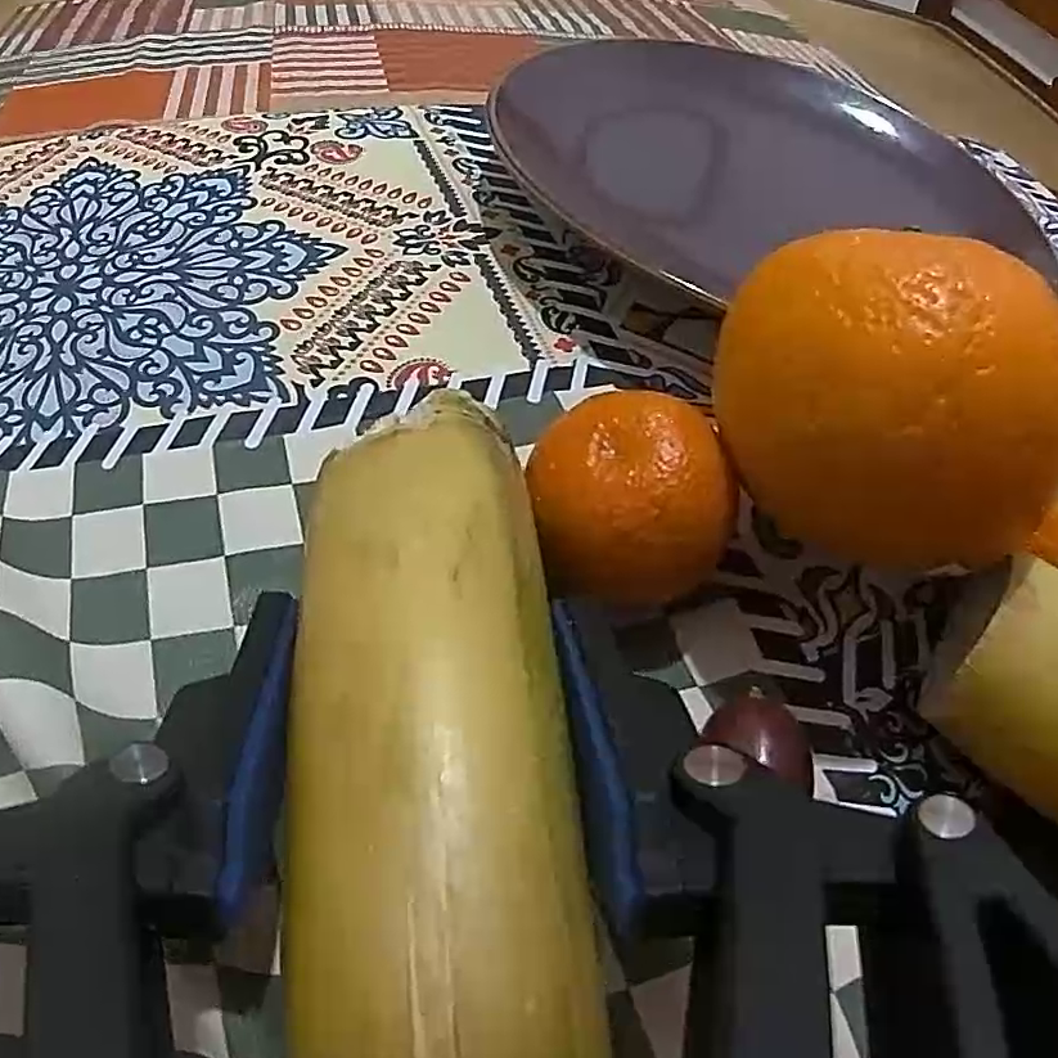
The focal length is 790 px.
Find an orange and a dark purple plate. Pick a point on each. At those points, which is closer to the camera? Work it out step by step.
Orange: at (631, 482), depth ≈ 12.1 cm
Dark purple plate: at (688, 163), depth ≈ 24.0 cm
Comparison: 12.1 < 24.0
Closer to the camera: orange
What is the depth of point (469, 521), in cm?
10.4
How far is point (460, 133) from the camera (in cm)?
26.3
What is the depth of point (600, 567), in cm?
12.2
